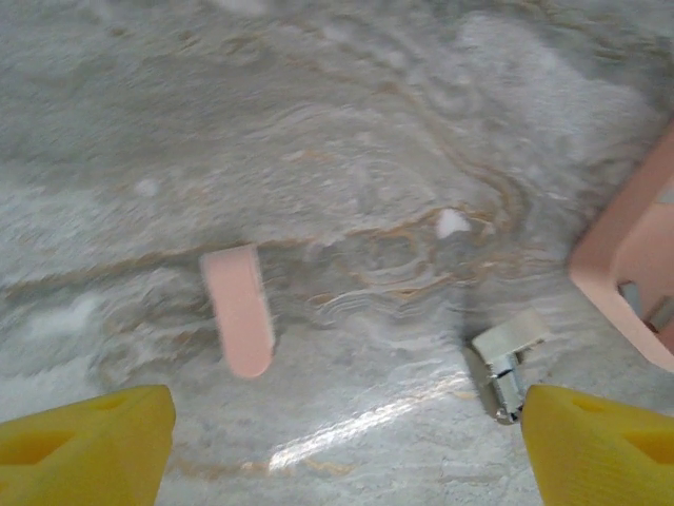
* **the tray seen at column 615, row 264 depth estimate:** 237 millimetres
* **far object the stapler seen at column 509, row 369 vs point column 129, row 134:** the stapler seen at column 509, row 369
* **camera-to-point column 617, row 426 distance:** 69 millimetres
